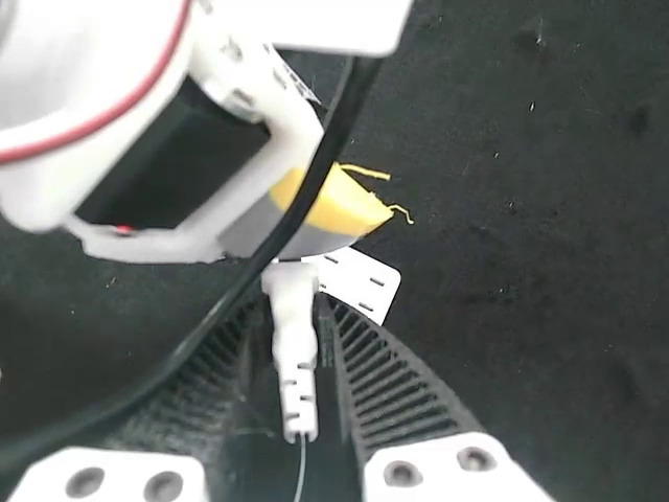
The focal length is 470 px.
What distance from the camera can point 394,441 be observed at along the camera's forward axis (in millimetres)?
82

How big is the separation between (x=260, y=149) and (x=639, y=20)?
1.032 ft

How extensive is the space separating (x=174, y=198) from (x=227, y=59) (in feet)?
0.100

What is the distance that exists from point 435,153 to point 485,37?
86 mm

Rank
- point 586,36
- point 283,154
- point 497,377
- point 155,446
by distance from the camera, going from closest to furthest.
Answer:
point 155,446 < point 283,154 < point 497,377 < point 586,36

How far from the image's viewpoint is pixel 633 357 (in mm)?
230

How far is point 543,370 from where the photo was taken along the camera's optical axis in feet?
0.728

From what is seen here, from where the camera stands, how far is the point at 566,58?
0.920ft

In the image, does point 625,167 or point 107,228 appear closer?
point 107,228

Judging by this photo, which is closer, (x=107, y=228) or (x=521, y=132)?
(x=107, y=228)

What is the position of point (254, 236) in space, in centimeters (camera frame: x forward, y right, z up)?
(11.2, -1.7, 0.2)

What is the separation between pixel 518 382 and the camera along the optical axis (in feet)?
0.717

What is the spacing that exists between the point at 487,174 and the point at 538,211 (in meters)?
0.033

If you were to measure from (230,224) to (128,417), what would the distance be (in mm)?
44

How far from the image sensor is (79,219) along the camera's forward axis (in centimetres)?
8.9

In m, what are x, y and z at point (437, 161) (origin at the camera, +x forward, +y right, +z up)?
(0.247, 0.057, 0.043)

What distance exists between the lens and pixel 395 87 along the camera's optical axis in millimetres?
258

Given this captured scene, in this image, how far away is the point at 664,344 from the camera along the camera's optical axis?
23.4 centimetres

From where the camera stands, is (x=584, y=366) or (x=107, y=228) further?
(x=584, y=366)

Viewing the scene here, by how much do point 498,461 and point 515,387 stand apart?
157 mm

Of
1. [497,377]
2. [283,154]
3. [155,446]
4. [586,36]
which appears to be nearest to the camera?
[155,446]

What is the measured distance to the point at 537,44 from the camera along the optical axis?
0.921 feet

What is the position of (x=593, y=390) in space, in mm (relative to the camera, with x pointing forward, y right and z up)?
(222, 123, -68)
